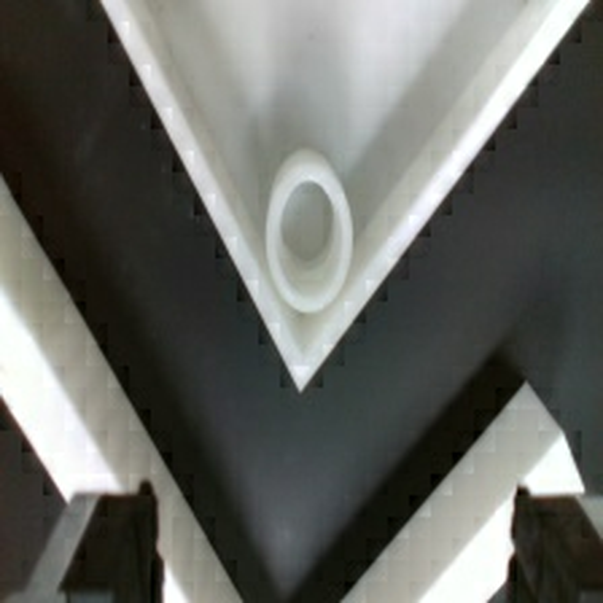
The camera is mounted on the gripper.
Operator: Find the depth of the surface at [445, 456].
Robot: 8.1 inches.
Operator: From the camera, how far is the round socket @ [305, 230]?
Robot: 7.0 inches.
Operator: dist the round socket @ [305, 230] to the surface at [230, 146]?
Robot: 1.4 inches.
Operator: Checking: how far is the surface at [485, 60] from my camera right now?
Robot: 6.6 inches.
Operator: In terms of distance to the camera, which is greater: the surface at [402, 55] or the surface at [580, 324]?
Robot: The surface at [580, 324].
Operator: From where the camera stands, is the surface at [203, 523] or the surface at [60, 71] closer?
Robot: The surface at [60, 71].
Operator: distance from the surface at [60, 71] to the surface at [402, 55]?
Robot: 5.3 inches.
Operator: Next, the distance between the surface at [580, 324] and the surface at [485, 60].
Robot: 3.4 inches.
